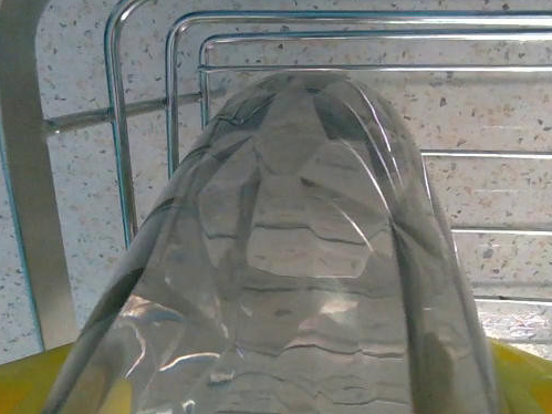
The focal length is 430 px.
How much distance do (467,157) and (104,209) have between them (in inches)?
6.50

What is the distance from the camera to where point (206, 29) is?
173mm

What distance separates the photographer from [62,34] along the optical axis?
0.583 feet

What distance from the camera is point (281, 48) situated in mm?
174

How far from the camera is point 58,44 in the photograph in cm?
17.9

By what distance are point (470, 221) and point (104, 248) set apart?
0.172 meters

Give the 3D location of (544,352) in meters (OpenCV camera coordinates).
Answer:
(0.131, 0.071, 0.211)

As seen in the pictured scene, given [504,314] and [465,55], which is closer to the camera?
[465,55]

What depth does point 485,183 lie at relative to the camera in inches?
7.30

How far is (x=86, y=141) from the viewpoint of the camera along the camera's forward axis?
0.630 feet

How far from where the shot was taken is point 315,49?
17.3 cm

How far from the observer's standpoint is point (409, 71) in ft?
0.567

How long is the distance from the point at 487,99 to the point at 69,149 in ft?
0.597

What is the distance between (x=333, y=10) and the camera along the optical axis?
16.7 cm

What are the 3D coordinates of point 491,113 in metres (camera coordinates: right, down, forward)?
(0.088, -0.038, 0.176)

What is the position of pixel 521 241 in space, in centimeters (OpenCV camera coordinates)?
(11.0, 1.6, 19.3)

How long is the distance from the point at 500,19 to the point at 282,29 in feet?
0.275

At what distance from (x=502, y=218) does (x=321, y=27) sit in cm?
11.4

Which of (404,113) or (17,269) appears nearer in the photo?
(404,113)

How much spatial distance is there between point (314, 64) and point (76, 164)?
11.6cm

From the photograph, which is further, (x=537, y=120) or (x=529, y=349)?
(x=529, y=349)
